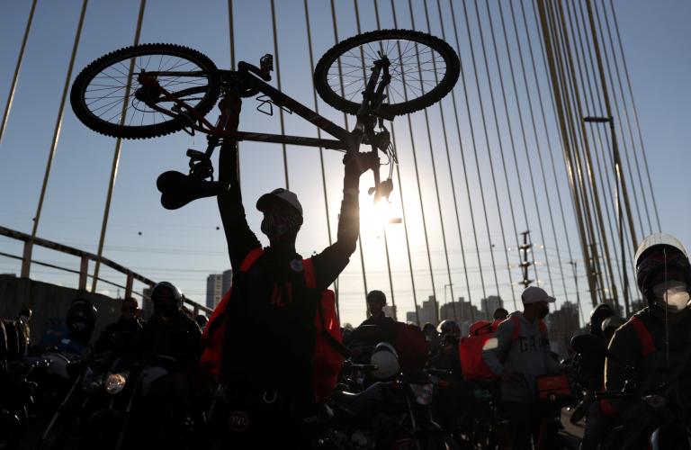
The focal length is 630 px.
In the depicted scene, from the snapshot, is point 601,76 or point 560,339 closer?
point 601,76

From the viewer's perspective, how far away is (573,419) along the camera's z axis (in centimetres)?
645

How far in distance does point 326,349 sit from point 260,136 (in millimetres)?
2084

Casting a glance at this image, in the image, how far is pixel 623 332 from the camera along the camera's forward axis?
304 cm

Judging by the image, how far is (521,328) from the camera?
210 inches

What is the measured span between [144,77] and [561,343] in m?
43.7

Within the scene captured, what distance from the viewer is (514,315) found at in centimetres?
538

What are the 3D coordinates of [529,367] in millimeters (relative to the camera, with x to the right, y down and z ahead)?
(1514, 1174, 5164)

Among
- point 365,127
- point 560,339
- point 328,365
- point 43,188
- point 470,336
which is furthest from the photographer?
point 560,339

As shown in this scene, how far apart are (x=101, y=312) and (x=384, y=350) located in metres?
7.68

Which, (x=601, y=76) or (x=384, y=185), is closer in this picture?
(x=384, y=185)

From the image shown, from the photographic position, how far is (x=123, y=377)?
410cm

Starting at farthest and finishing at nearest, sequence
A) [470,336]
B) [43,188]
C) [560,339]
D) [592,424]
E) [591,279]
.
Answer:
[560,339] > [591,279] > [43,188] > [470,336] > [592,424]

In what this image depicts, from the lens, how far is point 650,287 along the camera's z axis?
9.12 ft

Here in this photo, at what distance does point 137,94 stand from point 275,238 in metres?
2.31

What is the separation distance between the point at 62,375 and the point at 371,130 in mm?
3349

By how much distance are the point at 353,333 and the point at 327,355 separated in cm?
254

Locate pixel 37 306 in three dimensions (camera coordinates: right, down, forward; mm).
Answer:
(-4221, 1115, 8594)

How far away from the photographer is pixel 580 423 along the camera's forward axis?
34.1 feet

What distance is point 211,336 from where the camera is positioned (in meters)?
2.45

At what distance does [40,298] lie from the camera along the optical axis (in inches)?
341

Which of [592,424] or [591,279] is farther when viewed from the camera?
[591,279]

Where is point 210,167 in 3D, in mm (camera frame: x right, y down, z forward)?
(-767, -326, 3576)
